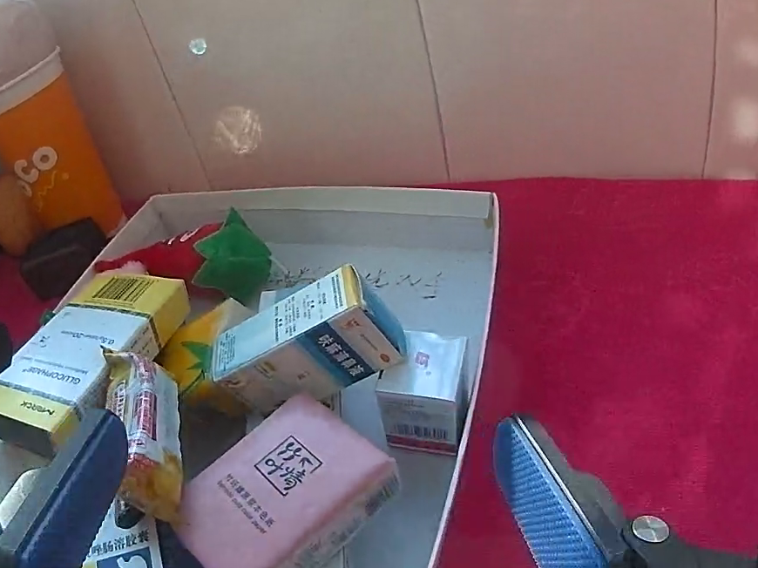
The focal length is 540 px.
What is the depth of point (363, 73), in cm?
34.2
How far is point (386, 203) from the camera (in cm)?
32.2
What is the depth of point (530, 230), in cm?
32.0
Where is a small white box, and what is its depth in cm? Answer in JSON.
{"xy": [424, 393], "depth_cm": 19.6}
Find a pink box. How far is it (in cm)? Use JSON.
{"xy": [290, 497], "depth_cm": 16.8}
